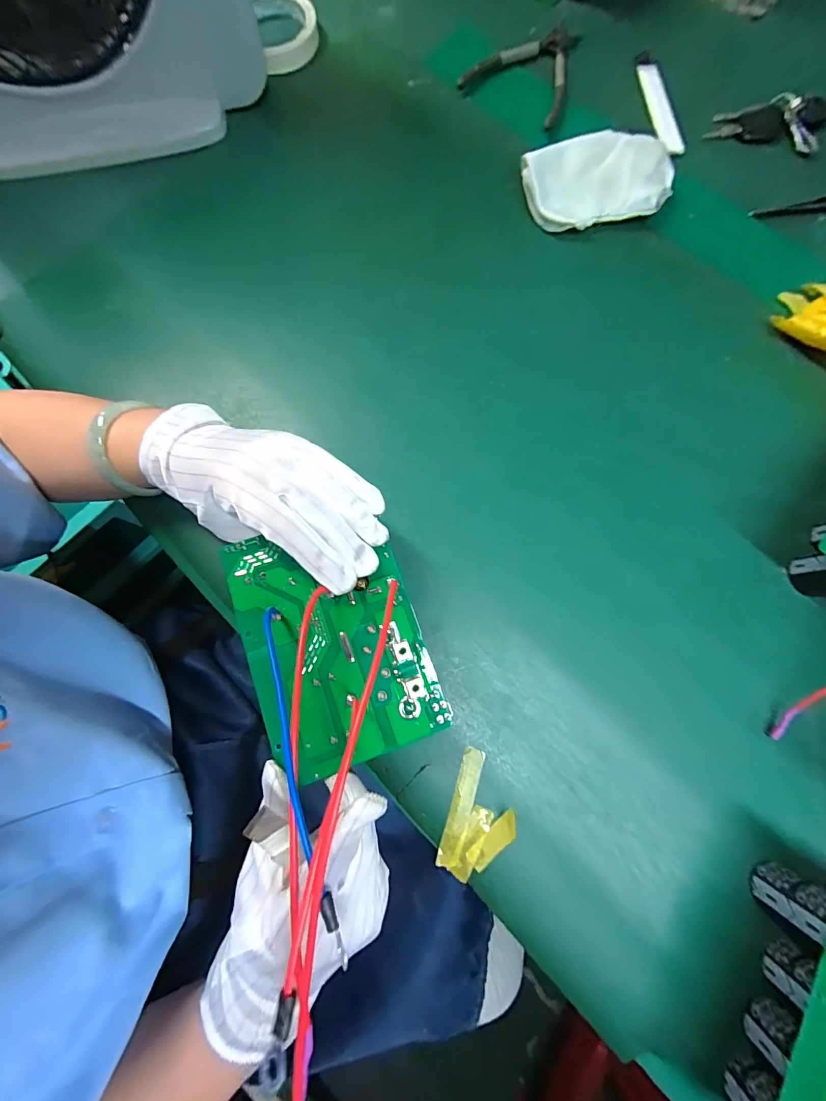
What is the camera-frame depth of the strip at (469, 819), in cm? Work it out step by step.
Edge pixels: (484, 755), (453, 875)
Physical size across the view ≈ 8.8 cm
Apparent size = √((484 - 453)² + (875 - 755)²) = 124 px
Focal length ≈ 400 px
Depth = focal length × physical size / apparent size = 400 × 8.8 / 124 = 28.4 cm
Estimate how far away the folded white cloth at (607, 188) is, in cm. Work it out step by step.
Edge pixels: (524, 197), (674, 165)
Physical size across the view ≈ 14.4 cm
Apparent size = √((674 - 524)² + (197 - 165)²) = 153 px
Depth = focal length × physical size / apparent size = 400 × 14.4 / 153 = 37.6 cm
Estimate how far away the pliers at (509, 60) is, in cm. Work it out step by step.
Edge pixels: (459, 77), (558, 124)
Physical size across the view ≈ 11.4 cm
Apparent size = √((558 - 459)² + (124 - 77)²) = 110 px
Depth = focal length × physical size / apparent size = 400 × 11.4 / 110 = 41.5 cm
